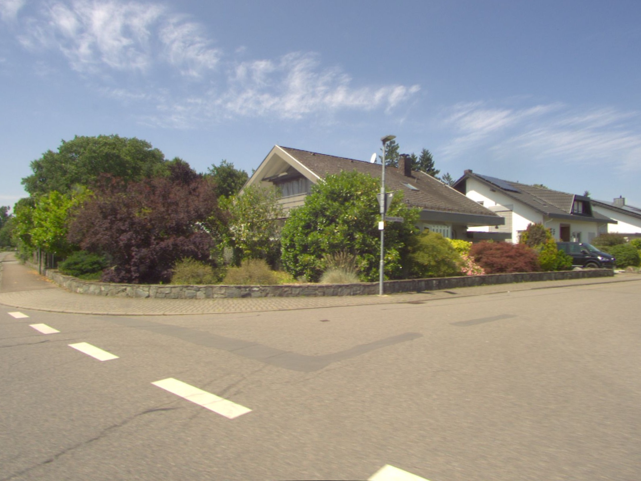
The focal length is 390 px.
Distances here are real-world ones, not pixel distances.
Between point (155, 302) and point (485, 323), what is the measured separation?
9055 mm

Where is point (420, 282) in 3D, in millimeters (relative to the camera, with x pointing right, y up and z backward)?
(3602, -1449, -14160)

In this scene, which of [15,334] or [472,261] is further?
[472,261]

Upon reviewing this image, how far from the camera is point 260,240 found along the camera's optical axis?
21.4m

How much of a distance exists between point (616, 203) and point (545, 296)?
177ft

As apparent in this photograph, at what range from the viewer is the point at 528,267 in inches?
727

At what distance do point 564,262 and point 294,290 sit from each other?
17941 mm

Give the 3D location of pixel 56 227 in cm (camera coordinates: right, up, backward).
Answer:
(-1283, 61, -1916)

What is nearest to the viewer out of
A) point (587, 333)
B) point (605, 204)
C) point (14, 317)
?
point (587, 333)

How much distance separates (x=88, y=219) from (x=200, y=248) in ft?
14.3

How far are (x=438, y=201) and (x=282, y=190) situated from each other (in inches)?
396

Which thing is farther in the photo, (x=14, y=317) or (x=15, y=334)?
(x=14, y=317)

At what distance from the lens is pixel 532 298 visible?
1265 cm

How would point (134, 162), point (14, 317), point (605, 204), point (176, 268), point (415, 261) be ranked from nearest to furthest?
point (14, 317)
point (176, 268)
point (415, 261)
point (605, 204)
point (134, 162)

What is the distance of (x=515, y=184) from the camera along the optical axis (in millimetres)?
39761

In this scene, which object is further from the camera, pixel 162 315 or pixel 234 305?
pixel 234 305

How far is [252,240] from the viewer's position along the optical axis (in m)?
20.1

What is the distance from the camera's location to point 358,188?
54.6 ft

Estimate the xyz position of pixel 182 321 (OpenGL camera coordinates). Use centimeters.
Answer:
(-302, -171, -859)

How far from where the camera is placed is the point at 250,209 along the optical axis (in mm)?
21442

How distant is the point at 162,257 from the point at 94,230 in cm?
249

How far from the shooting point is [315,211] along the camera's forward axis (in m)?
16.4

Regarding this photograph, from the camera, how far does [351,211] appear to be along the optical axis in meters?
15.3
